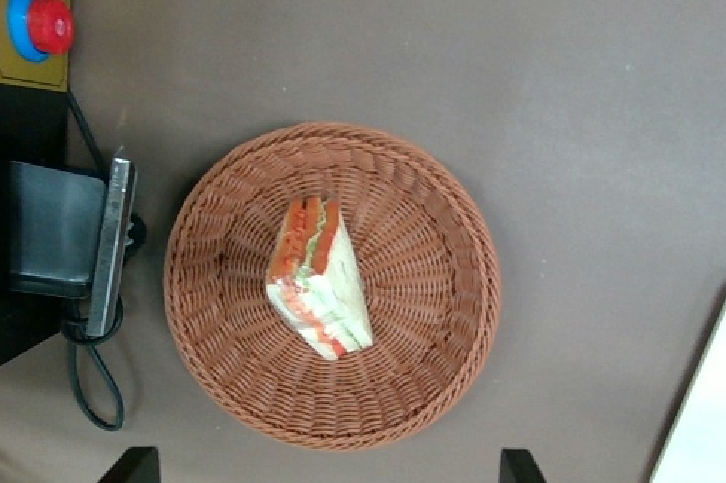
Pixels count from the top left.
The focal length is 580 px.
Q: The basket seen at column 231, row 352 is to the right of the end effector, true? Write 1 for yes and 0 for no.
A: 0
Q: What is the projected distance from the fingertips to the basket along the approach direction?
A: Around 378 millimeters
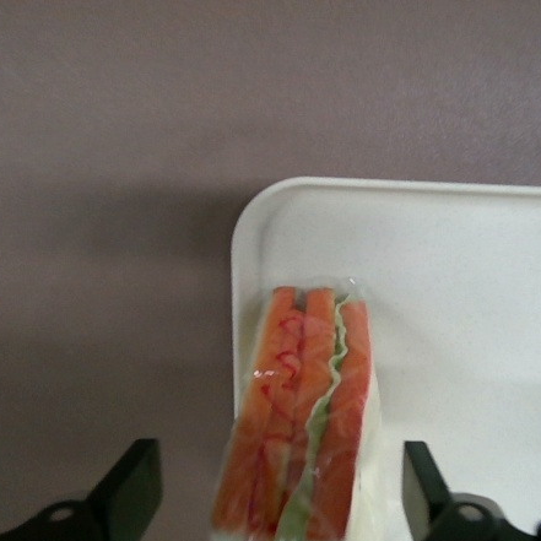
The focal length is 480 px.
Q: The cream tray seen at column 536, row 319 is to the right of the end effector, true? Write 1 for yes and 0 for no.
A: 1
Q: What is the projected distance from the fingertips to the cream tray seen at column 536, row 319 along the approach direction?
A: Around 64 millimeters
